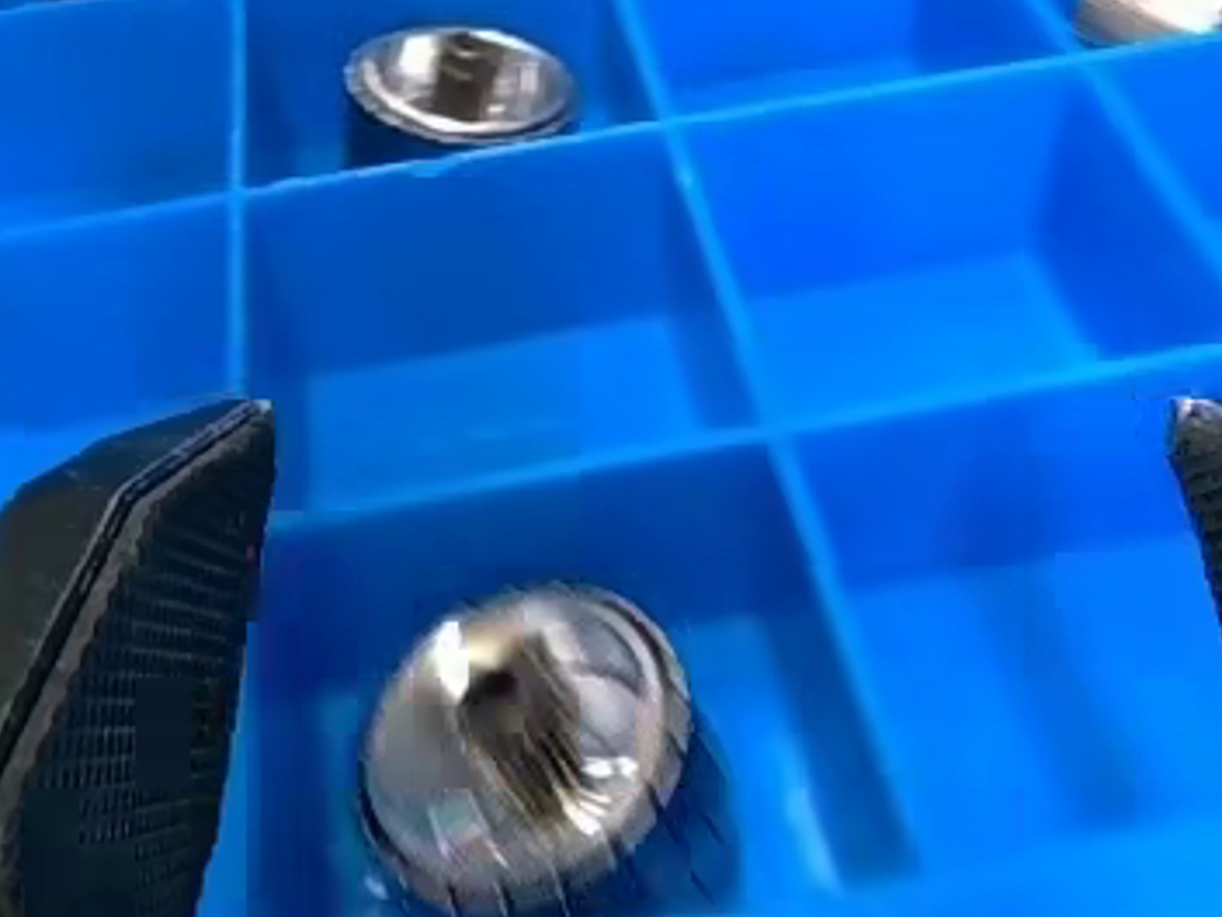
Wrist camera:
I'd like the distance from the camera to the roller at (519, 745). (in mm)
130 mm
is the roller at (519, 745) over 20 mm wide
(yes/no)
yes
